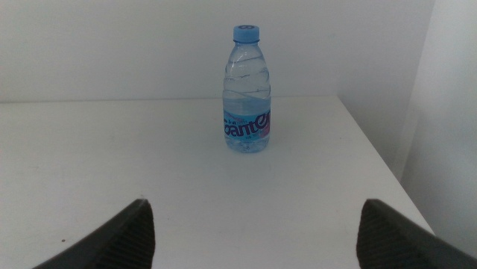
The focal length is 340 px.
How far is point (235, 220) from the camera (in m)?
0.355
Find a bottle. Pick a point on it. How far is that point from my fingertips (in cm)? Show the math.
Where the fingertips would meet: pixel (257, 224), depth ≈ 11.9 cm
Bottle: pixel (246, 93), depth ≈ 42.1 cm
Ahead = object depth − fingertip depth = 42.1 − 11.9 = 30.2 cm
Right of the fingertips ≈ 0.3 cm
Down from the fingertips ≈ -8.2 cm
Distance = √(ahead² + right² + down²) = √(30.2² + 0.3² + (-8.2)²) = 31.3 cm
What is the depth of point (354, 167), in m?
0.435
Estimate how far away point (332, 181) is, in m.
0.411
